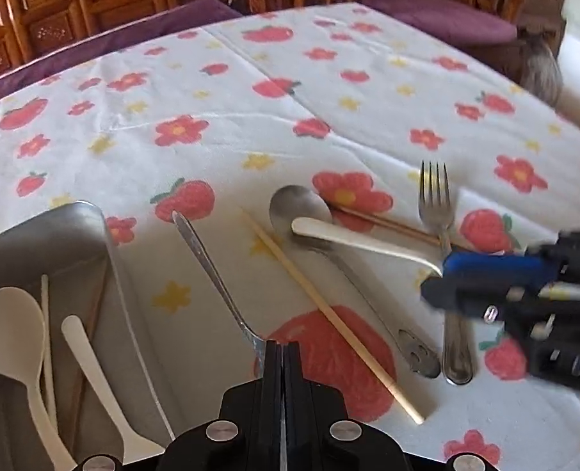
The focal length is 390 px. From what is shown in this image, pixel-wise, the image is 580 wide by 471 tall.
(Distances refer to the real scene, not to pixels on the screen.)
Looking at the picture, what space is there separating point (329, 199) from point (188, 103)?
21.4 centimetres

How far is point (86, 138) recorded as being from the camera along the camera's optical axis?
1.224 feet

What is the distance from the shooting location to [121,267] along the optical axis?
9.44 inches

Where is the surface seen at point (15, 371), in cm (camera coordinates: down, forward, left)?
(8.2, 18.8, 16.9)

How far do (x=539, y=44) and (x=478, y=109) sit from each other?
1.43 m

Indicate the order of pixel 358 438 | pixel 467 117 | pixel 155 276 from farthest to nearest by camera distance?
1. pixel 467 117
2. pixel 155 276
3. pixel 358 438

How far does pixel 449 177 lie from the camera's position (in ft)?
1.05

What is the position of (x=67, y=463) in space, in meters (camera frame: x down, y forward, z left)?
(0.113, 0.150, 0.112)

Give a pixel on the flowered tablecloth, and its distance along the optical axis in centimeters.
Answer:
(219,107), 39.8 centimeters

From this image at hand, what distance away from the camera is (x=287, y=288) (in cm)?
24.7

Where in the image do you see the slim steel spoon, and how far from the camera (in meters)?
(212, 277), 0.253 meters

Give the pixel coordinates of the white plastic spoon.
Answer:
(11,331)

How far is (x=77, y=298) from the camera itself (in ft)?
0.78

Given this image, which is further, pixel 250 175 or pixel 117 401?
pixel 250 175

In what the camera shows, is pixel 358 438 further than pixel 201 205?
No

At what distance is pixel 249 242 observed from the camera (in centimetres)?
27.3

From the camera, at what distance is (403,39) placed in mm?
547

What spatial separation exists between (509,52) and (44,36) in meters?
1.44

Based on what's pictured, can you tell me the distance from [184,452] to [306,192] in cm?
22.8

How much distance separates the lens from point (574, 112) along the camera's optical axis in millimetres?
1425
